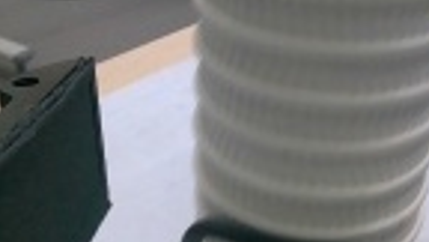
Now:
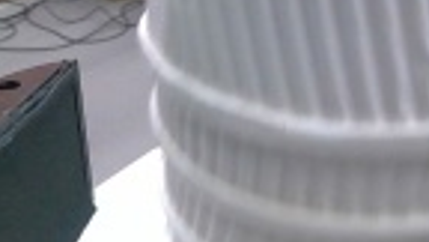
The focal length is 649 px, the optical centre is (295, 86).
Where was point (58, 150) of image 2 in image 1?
on the gripper
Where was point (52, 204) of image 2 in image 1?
on the gripper
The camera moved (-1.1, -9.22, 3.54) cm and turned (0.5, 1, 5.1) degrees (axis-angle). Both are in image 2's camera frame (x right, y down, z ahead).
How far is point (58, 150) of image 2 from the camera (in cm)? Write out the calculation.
Match in image 1: it moves with the camera, so can't triangulate
Depth ≈ 8.7 cm
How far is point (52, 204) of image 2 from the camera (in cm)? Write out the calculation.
Match in image 1: it moves with the camera, so can't triangulate
Depth ≈ 8.5 cm
